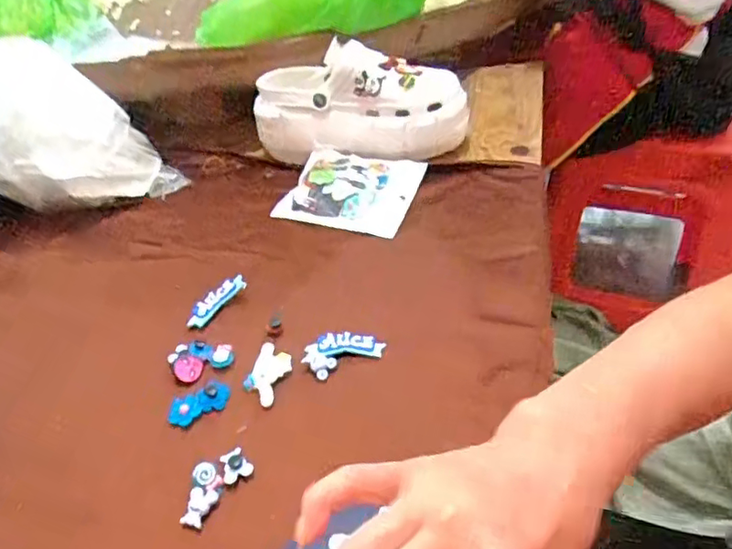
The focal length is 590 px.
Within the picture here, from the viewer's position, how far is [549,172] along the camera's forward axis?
94.7 cm

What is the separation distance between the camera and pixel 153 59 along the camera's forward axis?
27.34 inches

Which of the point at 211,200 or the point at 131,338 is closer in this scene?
the point at 131,338

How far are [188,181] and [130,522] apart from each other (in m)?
0.444

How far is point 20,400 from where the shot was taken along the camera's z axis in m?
0.487

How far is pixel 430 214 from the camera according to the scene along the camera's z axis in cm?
61.1

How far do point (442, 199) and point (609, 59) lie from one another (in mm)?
416

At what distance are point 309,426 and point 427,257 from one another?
0.206m

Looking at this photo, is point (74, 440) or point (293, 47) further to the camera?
point (293, 47)

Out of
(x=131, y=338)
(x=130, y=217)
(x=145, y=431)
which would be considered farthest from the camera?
(x=130, y=217)

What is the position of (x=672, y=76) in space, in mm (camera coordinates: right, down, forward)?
(463, -299, 899)

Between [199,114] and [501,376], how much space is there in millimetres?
501

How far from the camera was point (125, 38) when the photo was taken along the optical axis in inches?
37.97

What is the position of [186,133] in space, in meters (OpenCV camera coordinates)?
(-0.226, -0.177, 0.734)

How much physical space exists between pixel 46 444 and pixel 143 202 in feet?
1.063

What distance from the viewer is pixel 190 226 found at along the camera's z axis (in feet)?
2.152

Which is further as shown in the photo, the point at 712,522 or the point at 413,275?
the point at 712,522

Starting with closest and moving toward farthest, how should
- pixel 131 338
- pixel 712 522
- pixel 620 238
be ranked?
1. pixel 131 338
2. pixel 712 522
3. pixel 620 238

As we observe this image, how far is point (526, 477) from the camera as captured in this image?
0.249 metres

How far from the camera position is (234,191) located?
28.01 inches

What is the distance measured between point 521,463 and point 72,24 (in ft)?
3.253

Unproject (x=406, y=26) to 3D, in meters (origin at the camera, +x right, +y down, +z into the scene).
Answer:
(0.050, -0.307, 0.731)

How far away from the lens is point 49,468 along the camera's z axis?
431 mm
